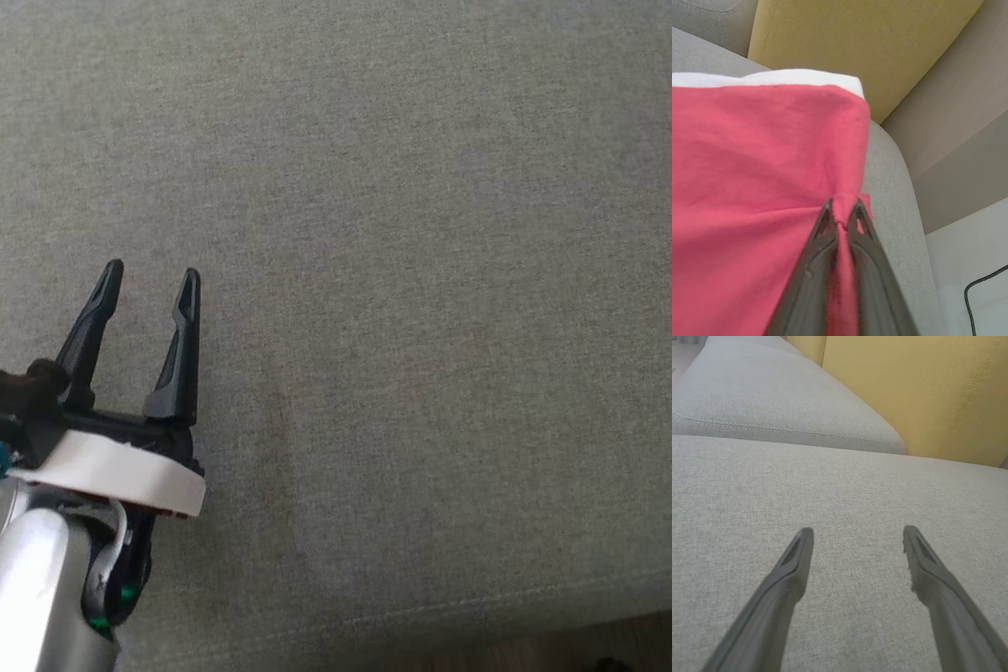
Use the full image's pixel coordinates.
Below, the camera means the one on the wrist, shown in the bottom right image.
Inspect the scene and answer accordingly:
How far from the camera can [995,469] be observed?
50.2cm

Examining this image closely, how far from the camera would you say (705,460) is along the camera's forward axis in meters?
0.241

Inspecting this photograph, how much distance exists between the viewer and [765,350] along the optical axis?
1.057 m

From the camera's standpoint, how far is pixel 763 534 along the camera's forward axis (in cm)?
17.1

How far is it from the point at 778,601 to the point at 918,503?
0.215m

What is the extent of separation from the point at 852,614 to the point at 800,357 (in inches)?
52.91

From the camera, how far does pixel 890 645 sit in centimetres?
12.6

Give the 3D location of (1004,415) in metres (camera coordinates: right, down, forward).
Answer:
(0.420, -0.227, 0.551)

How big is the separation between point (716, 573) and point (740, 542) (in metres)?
0.027

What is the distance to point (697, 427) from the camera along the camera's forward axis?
0.416 metres

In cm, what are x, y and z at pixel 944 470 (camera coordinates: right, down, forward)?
(17.6, -5.5, 37.3)

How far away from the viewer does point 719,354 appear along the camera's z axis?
77.8 cm

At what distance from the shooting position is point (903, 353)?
689mm

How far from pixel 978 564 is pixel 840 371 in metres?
1.146

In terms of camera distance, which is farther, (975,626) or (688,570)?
(688,570)

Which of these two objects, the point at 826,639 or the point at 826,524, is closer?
the point at 826,639

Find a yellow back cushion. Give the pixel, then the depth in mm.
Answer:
[931, 392], 583 mm
